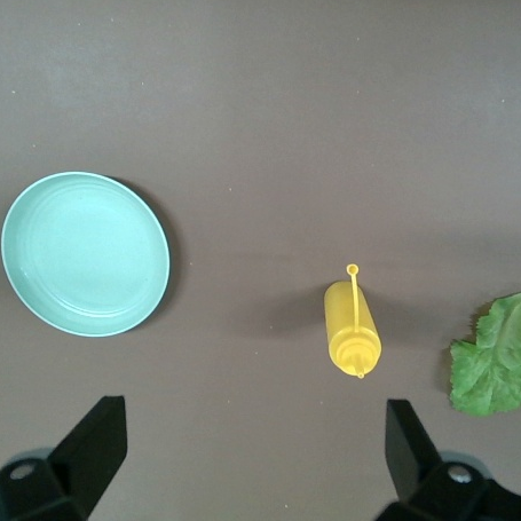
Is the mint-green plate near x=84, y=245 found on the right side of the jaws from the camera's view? nope
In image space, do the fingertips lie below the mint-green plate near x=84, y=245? yep
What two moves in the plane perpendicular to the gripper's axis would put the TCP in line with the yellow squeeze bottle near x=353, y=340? 69 millimetres to the right; 48 millimetres down
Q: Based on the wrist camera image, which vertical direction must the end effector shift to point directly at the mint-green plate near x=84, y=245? up
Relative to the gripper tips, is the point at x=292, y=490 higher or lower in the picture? lower
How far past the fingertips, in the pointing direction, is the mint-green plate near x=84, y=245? 373 millimetres
